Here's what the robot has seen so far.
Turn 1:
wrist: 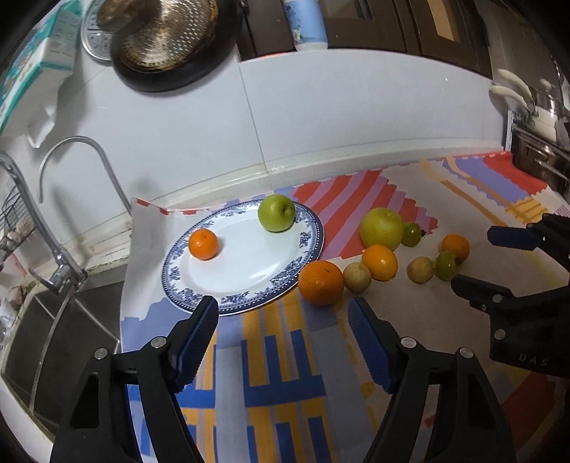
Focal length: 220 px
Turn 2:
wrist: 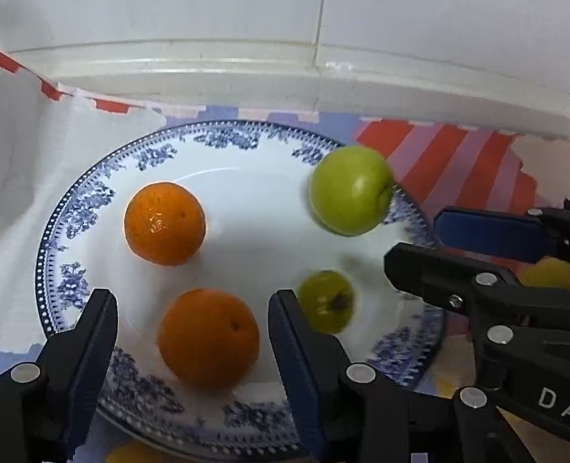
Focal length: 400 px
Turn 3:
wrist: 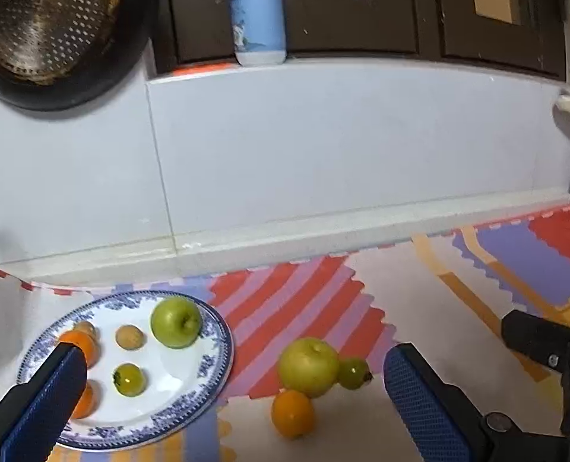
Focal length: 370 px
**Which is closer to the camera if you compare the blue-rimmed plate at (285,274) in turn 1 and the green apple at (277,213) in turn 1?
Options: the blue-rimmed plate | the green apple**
the blue-rimmed plate

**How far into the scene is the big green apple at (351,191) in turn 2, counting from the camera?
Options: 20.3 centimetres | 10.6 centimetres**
20.3 centimetres

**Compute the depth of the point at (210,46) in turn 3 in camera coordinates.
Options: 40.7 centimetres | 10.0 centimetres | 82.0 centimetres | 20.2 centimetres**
40.7 centimetres

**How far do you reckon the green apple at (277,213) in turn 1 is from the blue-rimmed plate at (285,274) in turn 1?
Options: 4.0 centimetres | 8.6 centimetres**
8.6 centimetres

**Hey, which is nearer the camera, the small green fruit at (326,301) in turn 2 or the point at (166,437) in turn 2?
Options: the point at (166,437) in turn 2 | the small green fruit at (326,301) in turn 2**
the point at (166,437) in turn 2

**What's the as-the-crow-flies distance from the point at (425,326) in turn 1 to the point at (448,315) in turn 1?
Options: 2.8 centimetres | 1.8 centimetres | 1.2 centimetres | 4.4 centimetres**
2.8 centimetres

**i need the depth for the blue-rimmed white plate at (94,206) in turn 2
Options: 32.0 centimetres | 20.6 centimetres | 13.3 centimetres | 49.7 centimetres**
20.6 centimetres

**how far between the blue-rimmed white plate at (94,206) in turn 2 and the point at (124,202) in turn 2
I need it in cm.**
1.7 centimetres

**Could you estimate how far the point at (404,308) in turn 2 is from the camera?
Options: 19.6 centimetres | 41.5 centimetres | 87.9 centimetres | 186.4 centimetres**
19.6 centimetres

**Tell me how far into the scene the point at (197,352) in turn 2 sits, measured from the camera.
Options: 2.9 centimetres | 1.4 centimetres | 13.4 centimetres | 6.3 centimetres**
13.4 centimetres

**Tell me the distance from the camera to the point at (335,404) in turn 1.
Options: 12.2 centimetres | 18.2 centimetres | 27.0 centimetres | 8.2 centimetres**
12.2 centimetres

